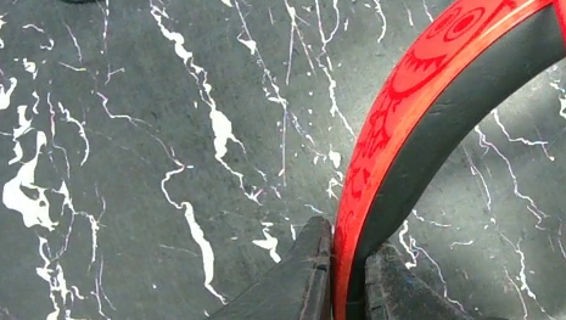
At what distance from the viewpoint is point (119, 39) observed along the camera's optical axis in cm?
33.1

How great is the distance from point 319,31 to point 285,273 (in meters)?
0.23

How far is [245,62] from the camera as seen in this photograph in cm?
31.5

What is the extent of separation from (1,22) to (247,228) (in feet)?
0.65

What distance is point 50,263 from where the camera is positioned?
333 mm

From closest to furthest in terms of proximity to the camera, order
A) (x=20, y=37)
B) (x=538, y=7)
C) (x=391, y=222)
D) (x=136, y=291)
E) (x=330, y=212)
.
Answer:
(x=538, y=7)
(x=391, y=222)
(x=330, y=212)
(x=136, y=291)
(x=20, y=37)

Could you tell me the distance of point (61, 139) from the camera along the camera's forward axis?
33.5 cm

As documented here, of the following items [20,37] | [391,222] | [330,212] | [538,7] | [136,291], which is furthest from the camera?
[20,37]

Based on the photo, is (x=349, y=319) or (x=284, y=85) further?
(x=284, y=85)

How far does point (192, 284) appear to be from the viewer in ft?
1.03

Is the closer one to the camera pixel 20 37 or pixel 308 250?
pixel 308 250

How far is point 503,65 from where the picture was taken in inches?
3.76

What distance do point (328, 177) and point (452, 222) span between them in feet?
0.25

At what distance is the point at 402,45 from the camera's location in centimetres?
29.7

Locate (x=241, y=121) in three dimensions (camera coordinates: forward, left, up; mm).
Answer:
(314, 23, 23)

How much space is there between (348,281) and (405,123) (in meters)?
0.04

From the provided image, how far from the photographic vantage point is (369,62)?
30.0 centimetres

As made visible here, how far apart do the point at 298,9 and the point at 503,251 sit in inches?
7.15

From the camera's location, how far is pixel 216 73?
1.043 ft

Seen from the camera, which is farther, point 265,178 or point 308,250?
point 265,178

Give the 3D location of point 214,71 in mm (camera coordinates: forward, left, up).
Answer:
(318, 38, 52)

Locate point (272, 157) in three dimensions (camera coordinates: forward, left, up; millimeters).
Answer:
(309, 5, 1)

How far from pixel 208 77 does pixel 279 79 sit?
4.2 cm
